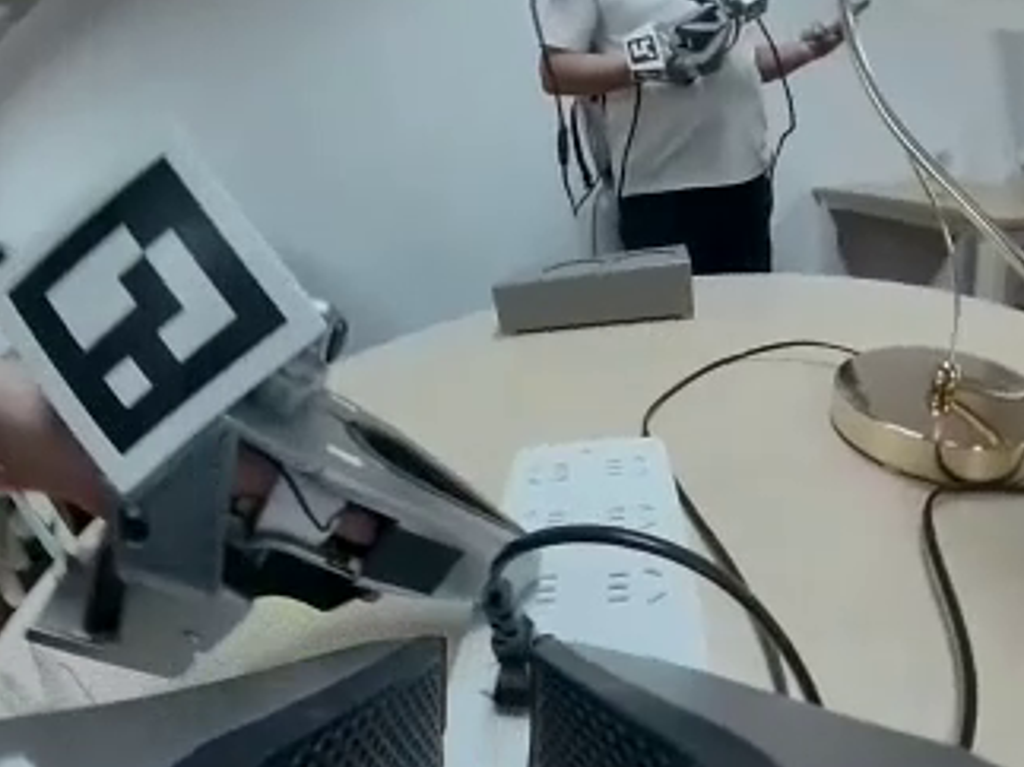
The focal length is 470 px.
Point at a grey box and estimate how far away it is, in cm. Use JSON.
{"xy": [648, 283], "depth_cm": 50.3}
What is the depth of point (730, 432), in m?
0.304
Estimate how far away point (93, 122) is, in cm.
144.2
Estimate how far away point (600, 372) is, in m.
0.435
